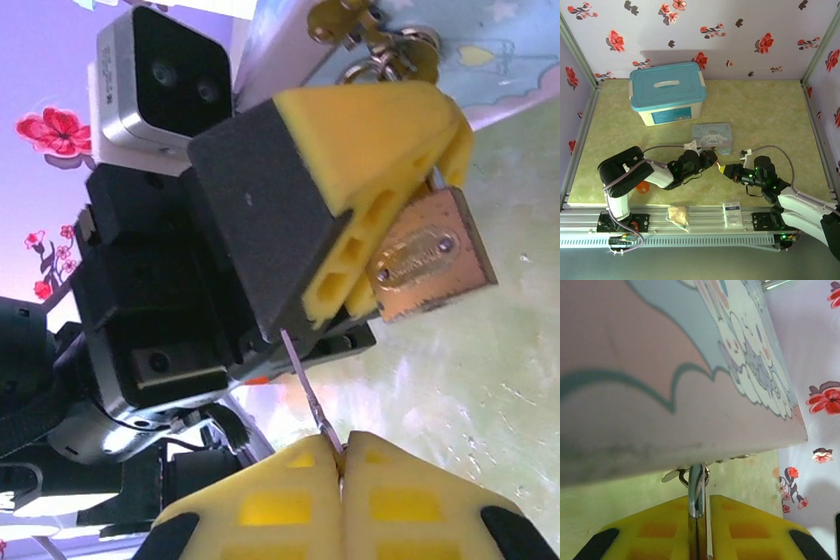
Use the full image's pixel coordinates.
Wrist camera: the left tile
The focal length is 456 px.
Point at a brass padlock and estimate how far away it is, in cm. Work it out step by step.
Pixel: (433, 258)
Endpoints: (368, 275), (477, 232)
Apparent size = sqrt((477 - 368)^2 + (275 - 232)^2) = 117 px
True size ≈ 2.9 cm
Depth = focal length * true size / apparent size = 456 * 2.9 / 117 = 11.3 cm
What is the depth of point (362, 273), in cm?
12.2
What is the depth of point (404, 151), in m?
0.101
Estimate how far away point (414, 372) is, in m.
0.217
